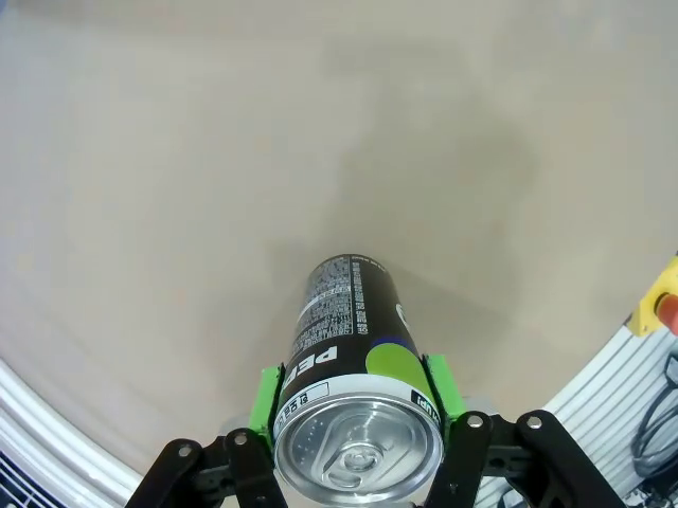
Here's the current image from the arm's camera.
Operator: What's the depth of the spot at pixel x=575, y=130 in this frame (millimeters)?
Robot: About 204 mm
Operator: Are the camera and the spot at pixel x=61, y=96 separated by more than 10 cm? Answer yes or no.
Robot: Yes
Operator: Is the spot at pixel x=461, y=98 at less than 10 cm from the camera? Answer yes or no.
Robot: No
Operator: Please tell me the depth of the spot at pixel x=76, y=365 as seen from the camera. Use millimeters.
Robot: About 294 mm
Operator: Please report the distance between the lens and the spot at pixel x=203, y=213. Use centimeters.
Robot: About 23.7 cm
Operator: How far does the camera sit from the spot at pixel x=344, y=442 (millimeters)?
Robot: About 107 mm
